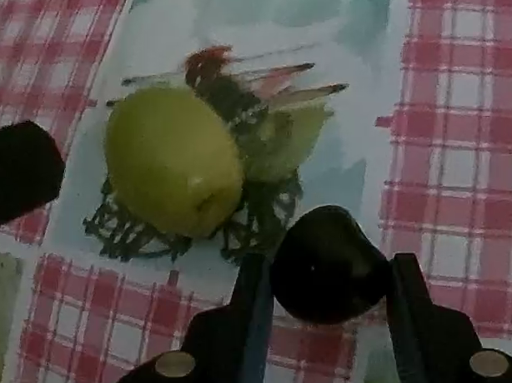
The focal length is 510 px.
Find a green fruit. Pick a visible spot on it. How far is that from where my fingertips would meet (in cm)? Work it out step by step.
Where the fingertips would meet: pixel (327, 278), depth ≈ 12.9 cm
Green fruit: pixel (170, 153), depth ≈ 13.4 cm
Ahead = object depth − fingertip depth = 13.4 − 12.9 = 0.5 cm
Right of the fingertips ≈ -4.2 cm
Down from the fingertips ≈ -3.2 cm
Distance = √(ahead² + right² + down²) = √(0.5² + (-4.2)² + (-3.2)²) = 5.3 cm
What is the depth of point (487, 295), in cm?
13.0
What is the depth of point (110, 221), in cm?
16.7
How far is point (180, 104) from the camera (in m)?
0.142
